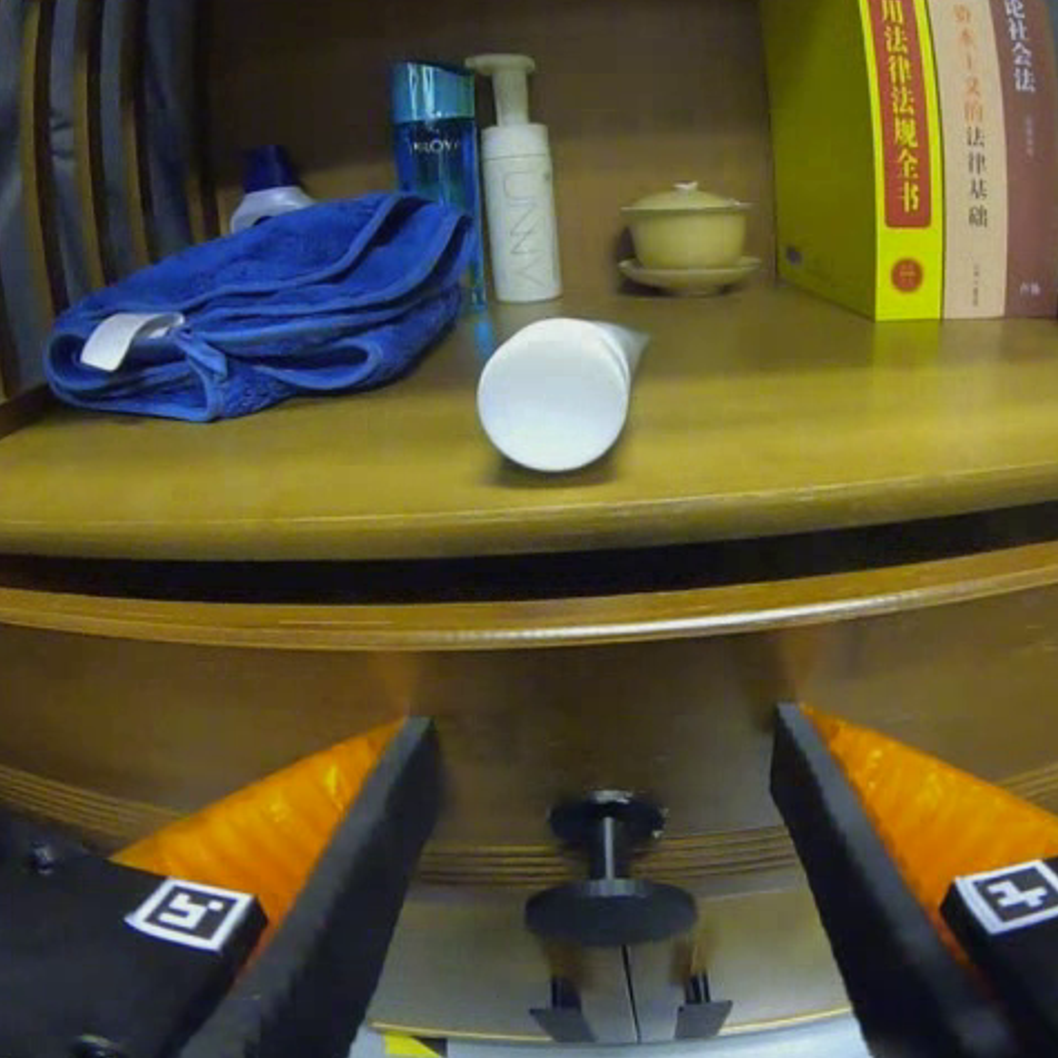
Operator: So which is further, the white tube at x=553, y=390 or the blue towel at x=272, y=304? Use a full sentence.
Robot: Between the white tube at x=553, y=390 and the blue towel at x=272, y=304, the more distant from the lens is the blue towel.
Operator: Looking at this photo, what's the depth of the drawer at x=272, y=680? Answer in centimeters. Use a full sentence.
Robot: The distance from the camera to the drawer at x=272, y=680 is 14 centimeters.
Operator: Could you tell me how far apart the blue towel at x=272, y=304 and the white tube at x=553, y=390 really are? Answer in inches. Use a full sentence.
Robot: The distance of the blue towel at x=272, y=304 from the white tube at x=553, y=390 is about 6 inches.
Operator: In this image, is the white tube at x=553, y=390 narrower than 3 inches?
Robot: Yes
